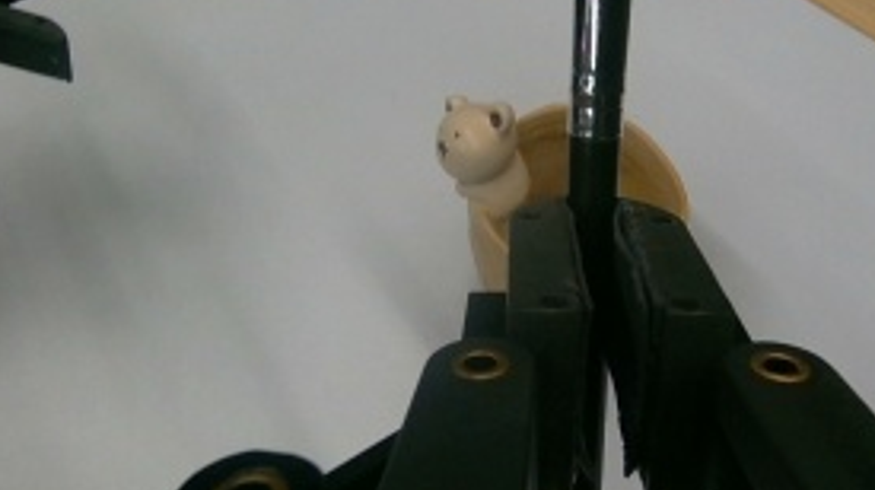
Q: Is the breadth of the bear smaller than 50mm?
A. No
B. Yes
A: B
